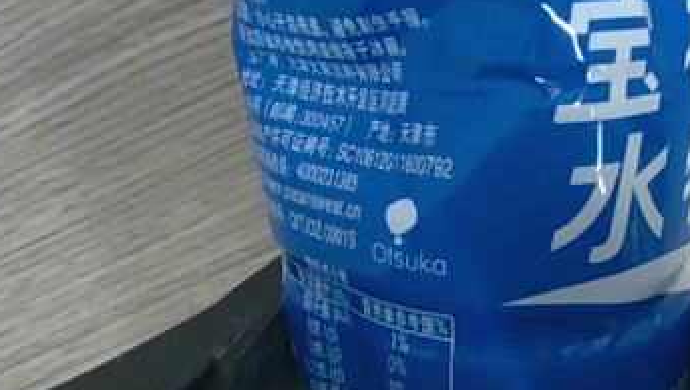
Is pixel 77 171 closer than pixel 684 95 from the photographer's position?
No

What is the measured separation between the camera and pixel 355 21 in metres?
0.09

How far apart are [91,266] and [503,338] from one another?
104 millimetres

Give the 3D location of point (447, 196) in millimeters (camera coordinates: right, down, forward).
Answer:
(11, 0, 89)

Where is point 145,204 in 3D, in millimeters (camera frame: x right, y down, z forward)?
(-36, 1, 170)

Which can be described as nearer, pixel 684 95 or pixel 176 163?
pixel 684 95

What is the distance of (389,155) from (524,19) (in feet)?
0.07

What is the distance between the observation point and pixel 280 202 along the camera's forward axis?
0.10m

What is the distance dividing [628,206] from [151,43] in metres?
0.10

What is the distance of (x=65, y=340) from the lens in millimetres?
179

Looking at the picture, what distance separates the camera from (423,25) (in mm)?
85

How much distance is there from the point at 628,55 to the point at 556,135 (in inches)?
0.44

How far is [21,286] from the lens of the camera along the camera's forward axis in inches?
6.97

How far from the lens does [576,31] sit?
0.08 meters

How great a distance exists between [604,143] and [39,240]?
0.12 metres

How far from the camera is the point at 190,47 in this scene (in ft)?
0.53

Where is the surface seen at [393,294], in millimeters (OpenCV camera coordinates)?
(6, 11, 95)

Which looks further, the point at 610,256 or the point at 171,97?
the point at 171,97

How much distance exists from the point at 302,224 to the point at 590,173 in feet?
0.11

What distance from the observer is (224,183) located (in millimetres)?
168

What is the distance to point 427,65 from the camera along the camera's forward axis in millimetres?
86
